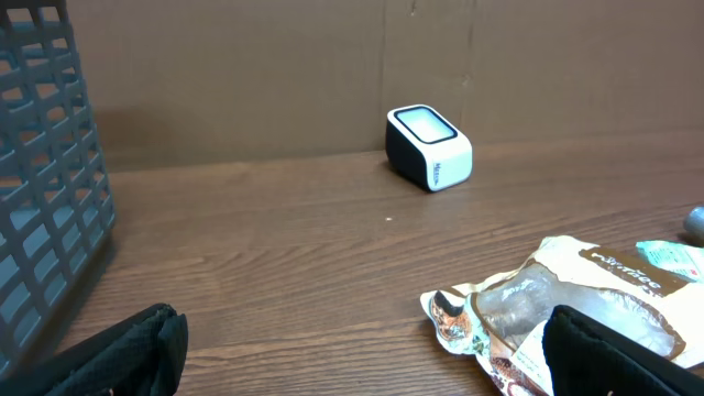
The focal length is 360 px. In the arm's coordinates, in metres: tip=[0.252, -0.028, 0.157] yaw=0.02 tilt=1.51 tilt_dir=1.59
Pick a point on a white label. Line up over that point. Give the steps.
White label: pixel (526, 359)
Where the gripper would land: below the image
Offset right in the image ≈ 0.119 m
Offset up in the image ≈ 0.091 m
Image right, in the arm's axes = (cos(yaw), sin(yaw)) = (cos(0.02), sin(0.02)) = (1.000, 0.020)
Image up, in the arm's axes = (-sin(yaw), cos(yaw)) = (-0.020, 1.000)
Move = offset right × image right + offset up × image up = 0.119 × (1.000, 0.020) + 0.091 × (-0.020, 1.000) = (0.117, 0.093) m
Goal = tip + move = (0.252, -0.028) + (0.117, 0.093) = (0.369, 0.065) m
Length of the move = √(0.117² + 0.093²) = 0.149 m
Lined up to begin with (within 0.02 m)? 0.149 ≥ 0.02, so no
